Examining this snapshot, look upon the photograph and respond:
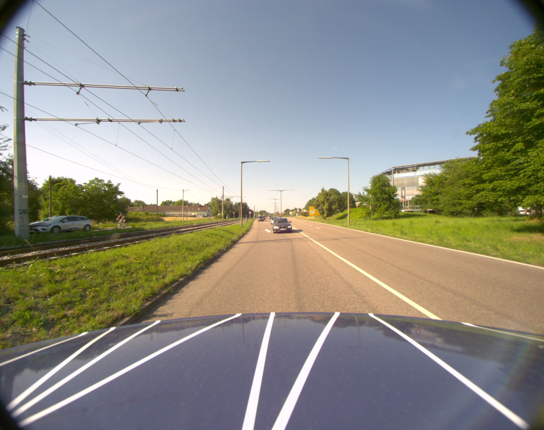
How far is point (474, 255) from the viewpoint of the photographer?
23.4 ft

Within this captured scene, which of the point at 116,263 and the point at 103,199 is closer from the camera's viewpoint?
the point at 116,263

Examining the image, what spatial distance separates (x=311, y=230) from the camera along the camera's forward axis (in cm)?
2132

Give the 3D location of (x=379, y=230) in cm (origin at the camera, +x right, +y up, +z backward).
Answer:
(896, -114, -1611)

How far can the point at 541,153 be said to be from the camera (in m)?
7.36

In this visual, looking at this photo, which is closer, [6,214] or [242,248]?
[242,248]

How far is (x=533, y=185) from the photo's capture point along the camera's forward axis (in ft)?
25.6

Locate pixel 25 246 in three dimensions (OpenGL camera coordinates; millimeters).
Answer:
(-11155, -1304, -8596)

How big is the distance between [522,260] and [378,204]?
3536 centimetres

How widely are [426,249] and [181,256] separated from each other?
10164 millimetres

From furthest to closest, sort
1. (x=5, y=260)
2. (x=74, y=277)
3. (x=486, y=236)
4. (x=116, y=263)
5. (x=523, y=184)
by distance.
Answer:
(x=486, y=236)
(x=523, y=184)
(x=5, y=260)
(x=116, y=263)
(x=74, y=277)

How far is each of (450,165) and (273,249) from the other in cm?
5318

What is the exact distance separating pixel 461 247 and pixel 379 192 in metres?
33.9

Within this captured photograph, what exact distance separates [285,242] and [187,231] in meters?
9.64

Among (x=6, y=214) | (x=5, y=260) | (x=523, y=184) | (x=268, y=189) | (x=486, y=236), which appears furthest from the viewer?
(x=268, y=189)

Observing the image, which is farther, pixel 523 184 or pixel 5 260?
pixel 523 184

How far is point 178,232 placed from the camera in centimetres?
1518

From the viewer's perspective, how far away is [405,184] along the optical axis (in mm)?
57667

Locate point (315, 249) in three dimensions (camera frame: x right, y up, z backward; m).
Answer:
(2.08, -1.59, -9.33)

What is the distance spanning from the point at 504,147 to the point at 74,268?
1630cm

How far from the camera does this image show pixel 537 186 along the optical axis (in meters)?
7.43

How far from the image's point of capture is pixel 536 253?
21.5ft

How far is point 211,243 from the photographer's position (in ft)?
32.3
